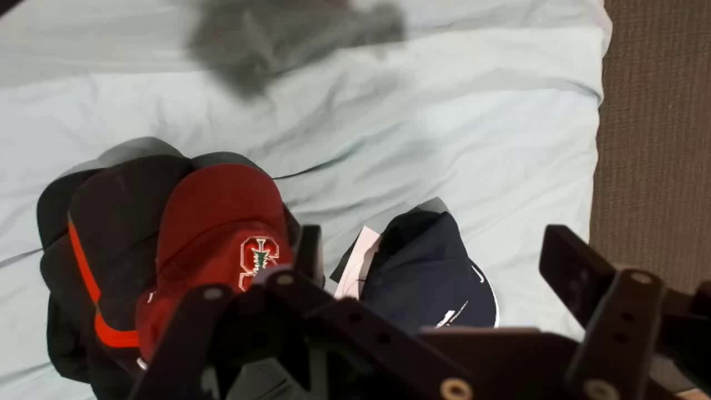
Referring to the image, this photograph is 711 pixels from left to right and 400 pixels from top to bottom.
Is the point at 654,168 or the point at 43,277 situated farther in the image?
the point at 654,168

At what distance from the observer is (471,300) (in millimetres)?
493

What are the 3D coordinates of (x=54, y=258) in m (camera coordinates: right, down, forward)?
(-0.301, 0.056, 0.405)

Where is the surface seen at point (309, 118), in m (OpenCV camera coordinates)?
(-0.053, -0.092, 0.447)

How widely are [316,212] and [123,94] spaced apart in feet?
0.771

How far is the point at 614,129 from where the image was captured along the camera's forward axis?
1.434 m

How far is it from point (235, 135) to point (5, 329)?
335 millimetres

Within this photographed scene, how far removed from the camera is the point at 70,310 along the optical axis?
0.429 metres

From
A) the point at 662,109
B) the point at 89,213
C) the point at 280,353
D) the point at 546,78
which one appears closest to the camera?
the point at 280,353

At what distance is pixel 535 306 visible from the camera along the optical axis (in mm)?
573

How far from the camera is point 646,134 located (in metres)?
1.461

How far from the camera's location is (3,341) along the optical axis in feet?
1.492

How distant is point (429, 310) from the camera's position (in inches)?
18.21

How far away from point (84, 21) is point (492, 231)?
504mm

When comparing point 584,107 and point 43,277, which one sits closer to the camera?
point 43,277

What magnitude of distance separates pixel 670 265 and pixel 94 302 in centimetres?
199.5

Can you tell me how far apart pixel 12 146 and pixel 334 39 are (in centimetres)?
34.1

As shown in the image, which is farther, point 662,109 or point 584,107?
point 662,109

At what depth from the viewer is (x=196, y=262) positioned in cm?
36.3

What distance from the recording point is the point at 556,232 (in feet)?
0.493

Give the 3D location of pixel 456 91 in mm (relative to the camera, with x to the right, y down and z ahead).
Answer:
(113, -126, 468)

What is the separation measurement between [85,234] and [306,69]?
268 millimetres

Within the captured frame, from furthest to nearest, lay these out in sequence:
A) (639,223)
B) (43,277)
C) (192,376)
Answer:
(639,223)
(43,277)
(192,376)
